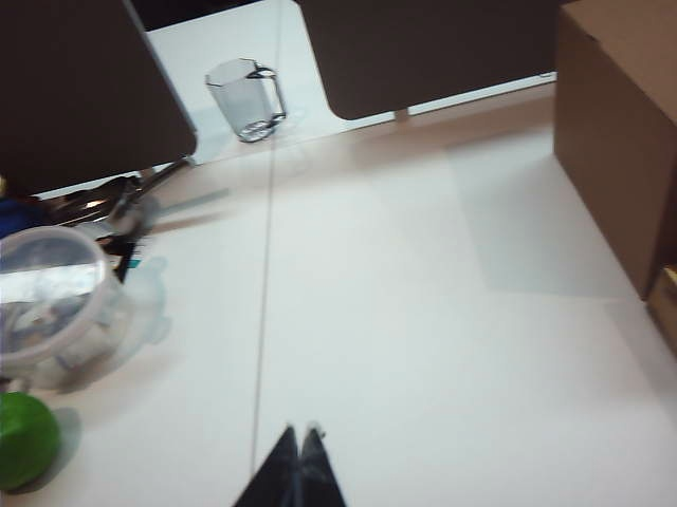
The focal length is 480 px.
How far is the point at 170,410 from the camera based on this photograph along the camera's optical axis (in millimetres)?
456

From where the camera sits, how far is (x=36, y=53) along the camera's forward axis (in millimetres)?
595

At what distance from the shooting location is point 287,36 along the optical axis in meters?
1.05

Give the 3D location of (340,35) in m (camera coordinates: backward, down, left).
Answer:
(-0.609, -0.278, 0.010)

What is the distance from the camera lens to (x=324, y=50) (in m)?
0.62

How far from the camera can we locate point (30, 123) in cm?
65.7

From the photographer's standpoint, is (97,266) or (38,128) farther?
(38,128)

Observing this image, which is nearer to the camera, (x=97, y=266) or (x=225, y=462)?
(x=225, y=462)

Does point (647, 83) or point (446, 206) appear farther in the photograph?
point (446, 206)

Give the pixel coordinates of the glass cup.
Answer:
(246,97)

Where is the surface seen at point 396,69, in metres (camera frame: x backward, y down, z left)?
(-0.646, -0.250, -0.065)

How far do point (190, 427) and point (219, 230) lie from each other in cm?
27.0

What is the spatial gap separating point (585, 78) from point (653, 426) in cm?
29.9

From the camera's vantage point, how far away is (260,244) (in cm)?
59.3

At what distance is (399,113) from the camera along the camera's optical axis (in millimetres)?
709

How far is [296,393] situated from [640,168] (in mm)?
340

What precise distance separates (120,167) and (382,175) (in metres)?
0.40

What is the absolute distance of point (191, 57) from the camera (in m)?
1.09
